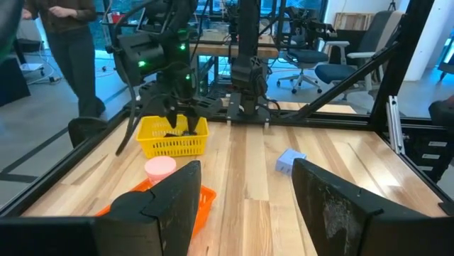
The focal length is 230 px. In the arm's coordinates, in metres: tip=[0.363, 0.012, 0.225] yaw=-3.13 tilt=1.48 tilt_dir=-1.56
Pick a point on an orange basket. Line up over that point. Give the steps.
Orange basket: pixel (207, 193)
Spot straight below the gripper: below the picture
Error right in the picture ≈ -0.039 m
Error up in the picture ≈ 0.183 m
Picture right, in the arm's axes = (cos(yaw), sin(yaw)) = (cos(-3.13), sin(-3.13)) = (-1.000, -0.012)
Picture up, in the arm's axes = (-sin(yaw), cos(yaw)) = (0.012, -1.000)
Move = error right × picture right + error up × picture up = -0.039 × (-1.000, -0.012) + 0.183 × (0.012, -1.000) = (0.041, -0.183) m
New position = tip + move = (0.363, 0.012) + (0.041, -0.183) = (0.404, -0.171) m
Distance to move = √(0.041² + (-0.183)²) = 0.188 m
Already lined up (within 0.02 m)? 0.188 ≥ 0.02, so no
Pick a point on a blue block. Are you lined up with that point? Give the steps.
Blue block: pixel (284, 164)
Spot straight below the gripper: below the picture
Error right in the picture ≈ 0.108 m
Error up in the picture ≈ 0.302 m
Picture right, in the arm's axes = (cos(yaw), sin(yaw)) = (cos(-3.13), sin(-3.13)) = (-1.000, -0.012)
Picture up, in the arm's axes = (-sin(yaw), cos(yaw)) = (0.012, -1.000)
Move = error right × picture right + error up × picture up = 0.108 × (-1.000, -0.012) + 0.302 × (0.012, -1.000) = (-0.104, -0.303) m
New position = tip + move = (0.363, 0.012) + (-0.104, -0.303) = (0.259, -0.291) m
Distance to move = √((-0.104)² + (-0.303)²) = 0.320 m
Lined up (within 0.02 m)? 0.320 ≥ 0.02, so no
